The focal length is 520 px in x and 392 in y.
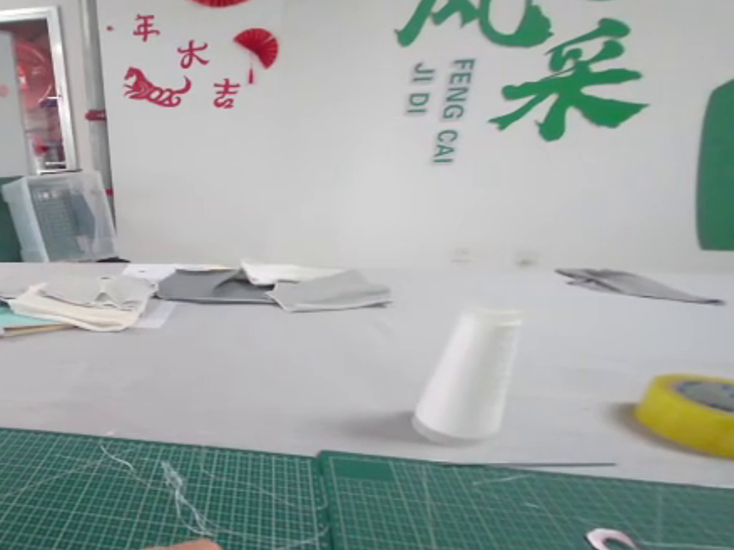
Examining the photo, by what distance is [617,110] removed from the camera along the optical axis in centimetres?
339.1

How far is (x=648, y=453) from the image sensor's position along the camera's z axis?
59.8 cm

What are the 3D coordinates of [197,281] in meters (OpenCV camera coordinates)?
(-0.314, 0.013, 0.973)

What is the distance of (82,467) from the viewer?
15.38 inches

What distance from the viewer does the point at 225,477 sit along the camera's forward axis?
0.416 m

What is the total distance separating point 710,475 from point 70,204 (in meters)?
2.681

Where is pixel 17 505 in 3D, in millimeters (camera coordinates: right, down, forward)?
(-262, 243, 329)

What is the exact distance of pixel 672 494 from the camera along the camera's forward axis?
53.1 centimetres

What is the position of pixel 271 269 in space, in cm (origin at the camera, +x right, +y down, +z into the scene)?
(-18.0, -1.6, 103.0)

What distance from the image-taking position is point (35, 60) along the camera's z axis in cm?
273.8

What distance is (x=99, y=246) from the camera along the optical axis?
2597 mm

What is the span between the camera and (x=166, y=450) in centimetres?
43.9

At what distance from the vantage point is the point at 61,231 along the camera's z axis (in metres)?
2.409
